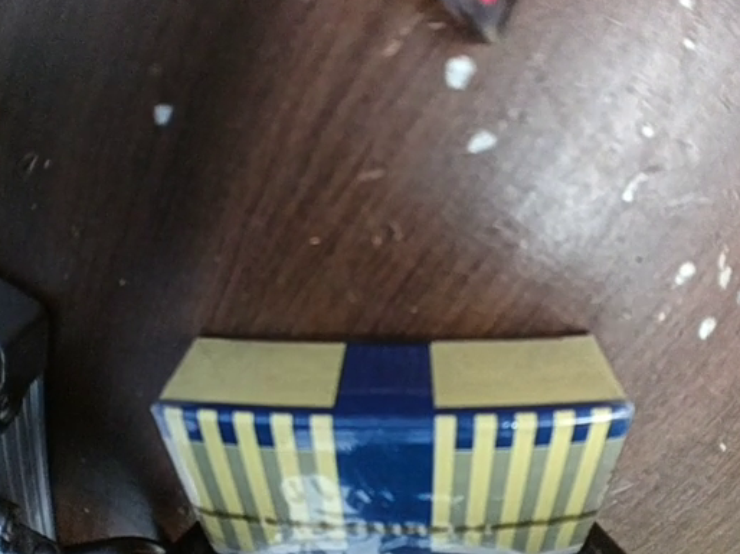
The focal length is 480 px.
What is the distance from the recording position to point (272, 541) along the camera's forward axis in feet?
0.223

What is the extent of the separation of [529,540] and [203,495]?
1.98 inches

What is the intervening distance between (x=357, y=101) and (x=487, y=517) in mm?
61

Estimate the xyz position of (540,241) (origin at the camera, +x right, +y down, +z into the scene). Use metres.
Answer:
(0.025, -0.005, 0.067)

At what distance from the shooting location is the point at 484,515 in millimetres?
62

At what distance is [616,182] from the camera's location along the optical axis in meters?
0.063

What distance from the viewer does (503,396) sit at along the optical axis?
0.060 m

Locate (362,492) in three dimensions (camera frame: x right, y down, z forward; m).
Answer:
(-0.001, 0.030, 0.062)

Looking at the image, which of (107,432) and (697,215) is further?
(107,432)

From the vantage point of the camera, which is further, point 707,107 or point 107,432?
point 107,432

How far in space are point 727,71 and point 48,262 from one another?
11.5 cm

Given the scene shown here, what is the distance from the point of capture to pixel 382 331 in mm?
75

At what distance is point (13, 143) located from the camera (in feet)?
0.214

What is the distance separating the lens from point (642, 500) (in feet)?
0.295

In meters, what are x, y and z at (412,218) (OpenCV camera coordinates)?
(0.006, -0.008, 0.067)

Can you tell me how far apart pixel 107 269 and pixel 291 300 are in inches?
1.28

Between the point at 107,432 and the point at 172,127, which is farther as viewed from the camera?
the point at 107,432

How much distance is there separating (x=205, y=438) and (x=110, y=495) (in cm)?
6.5

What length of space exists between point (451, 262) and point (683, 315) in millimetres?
42

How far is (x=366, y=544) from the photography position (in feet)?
0.217

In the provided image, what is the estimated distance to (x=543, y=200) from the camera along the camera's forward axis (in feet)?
0.212
